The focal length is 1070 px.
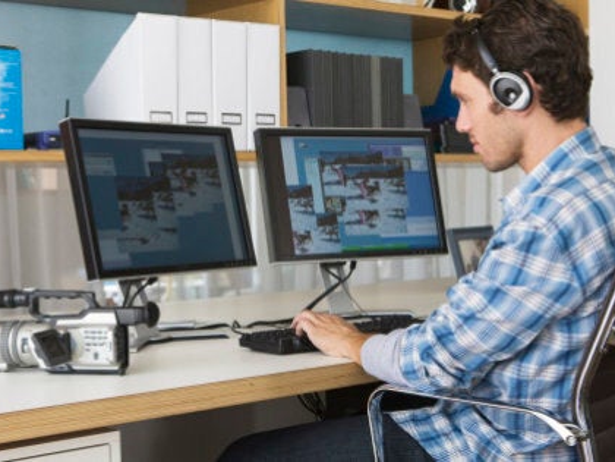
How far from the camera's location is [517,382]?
150 centimetres

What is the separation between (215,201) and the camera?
2.11 meters

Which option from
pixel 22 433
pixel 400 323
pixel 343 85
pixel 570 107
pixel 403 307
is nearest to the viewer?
pixel 22 433

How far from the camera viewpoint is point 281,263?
7.29ft

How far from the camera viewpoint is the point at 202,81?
274 centimetres

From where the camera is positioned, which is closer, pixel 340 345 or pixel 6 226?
pixel 340 345

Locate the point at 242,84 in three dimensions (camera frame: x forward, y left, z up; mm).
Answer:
(2808, 171, 384)

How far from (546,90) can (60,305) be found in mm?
1626

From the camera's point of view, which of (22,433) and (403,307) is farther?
(403,307)

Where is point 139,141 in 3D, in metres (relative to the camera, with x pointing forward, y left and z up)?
(1.99, 0.31, 0.17)

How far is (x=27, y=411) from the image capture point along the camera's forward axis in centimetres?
139

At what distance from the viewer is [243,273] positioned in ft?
11.1

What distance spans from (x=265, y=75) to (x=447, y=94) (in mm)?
820

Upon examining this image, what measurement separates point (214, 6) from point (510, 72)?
1615 millimetres

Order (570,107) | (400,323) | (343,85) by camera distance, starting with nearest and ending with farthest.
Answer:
(570,107)
(400,323)
(343,85)

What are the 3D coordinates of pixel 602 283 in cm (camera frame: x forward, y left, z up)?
(145, -40, -7)

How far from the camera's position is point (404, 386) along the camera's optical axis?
1608mm

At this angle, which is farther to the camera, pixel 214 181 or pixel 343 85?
pixel 343 85

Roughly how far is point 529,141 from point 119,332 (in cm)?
70

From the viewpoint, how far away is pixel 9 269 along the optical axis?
2.90 metres

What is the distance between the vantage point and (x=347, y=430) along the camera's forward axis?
1.80 meters

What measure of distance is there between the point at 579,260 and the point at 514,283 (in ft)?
0.30

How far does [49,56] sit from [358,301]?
111 cm
